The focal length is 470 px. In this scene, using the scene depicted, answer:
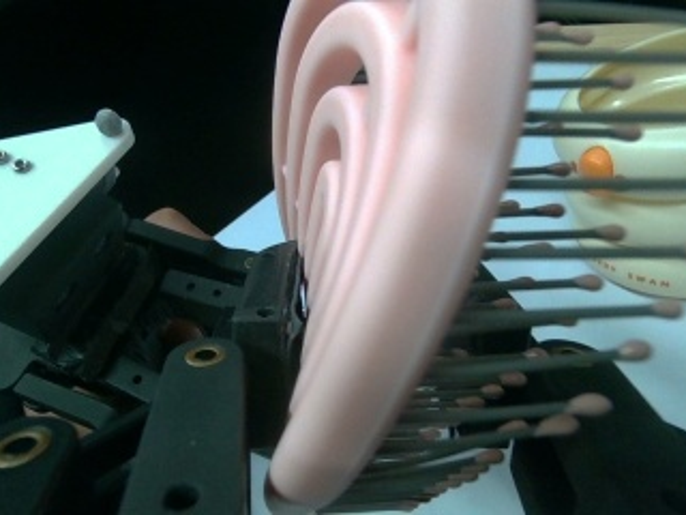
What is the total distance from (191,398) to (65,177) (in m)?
0.087

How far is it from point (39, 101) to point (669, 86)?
1.030 m

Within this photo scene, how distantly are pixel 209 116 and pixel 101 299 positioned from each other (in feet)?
3.263

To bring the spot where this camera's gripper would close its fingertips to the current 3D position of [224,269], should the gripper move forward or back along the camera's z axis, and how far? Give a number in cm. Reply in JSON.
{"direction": "forward", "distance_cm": 5.5}

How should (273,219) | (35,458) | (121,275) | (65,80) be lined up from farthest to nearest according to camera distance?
(65,80)
(273,219)
(121,275)
(35,458)

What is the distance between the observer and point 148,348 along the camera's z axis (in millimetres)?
162

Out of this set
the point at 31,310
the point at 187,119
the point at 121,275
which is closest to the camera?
the point at 31,310

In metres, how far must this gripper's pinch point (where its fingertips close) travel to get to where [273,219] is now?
0.377

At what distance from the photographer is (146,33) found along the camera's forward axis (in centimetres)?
93.3

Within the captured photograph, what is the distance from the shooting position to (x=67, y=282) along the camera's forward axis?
138 mm

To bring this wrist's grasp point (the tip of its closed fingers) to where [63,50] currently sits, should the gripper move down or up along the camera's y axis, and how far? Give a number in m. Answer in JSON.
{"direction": "up", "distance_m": 0.412}

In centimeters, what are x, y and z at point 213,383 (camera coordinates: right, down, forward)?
(-1.9, 1.8, 6.6)

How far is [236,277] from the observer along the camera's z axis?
0.554ft

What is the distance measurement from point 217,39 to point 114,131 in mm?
1007

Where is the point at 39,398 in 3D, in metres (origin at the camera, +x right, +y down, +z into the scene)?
(-0.091, 0.042, 0.134)

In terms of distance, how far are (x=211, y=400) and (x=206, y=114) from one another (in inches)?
42.92

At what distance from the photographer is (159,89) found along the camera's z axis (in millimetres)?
983

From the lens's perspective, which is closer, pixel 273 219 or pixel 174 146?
pixel 273 219

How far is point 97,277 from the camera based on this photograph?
14.9 centimetres

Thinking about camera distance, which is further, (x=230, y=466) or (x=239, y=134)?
(x=239, y=134)

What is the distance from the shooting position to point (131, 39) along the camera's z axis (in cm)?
92.4

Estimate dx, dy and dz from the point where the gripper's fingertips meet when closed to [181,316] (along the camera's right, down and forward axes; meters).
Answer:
(-0.062, 0.015, 0.056)

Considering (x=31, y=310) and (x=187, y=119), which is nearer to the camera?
(x=31, y=310)

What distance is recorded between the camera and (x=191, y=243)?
0.168 m

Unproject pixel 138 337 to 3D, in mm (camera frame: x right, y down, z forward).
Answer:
(-70, 27, 155)

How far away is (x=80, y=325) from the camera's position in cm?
14.4
